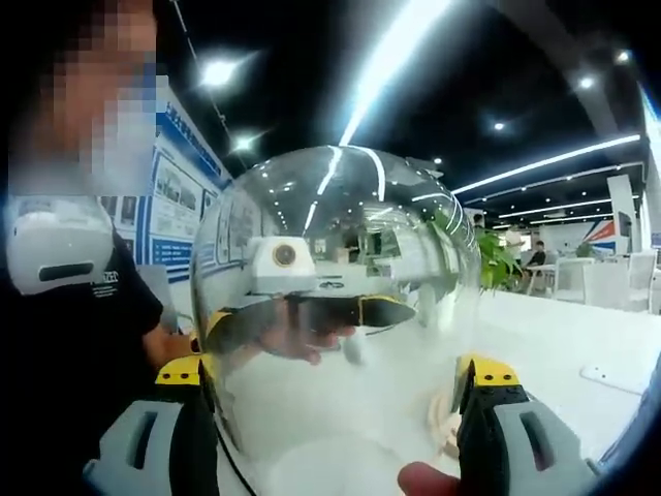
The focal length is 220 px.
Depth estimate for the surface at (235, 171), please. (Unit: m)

3.72 m.

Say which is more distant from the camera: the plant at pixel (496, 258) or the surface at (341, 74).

The surface at (341, 74).

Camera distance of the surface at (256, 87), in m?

1.82 m.

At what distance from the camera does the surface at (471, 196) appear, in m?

4.47 m.

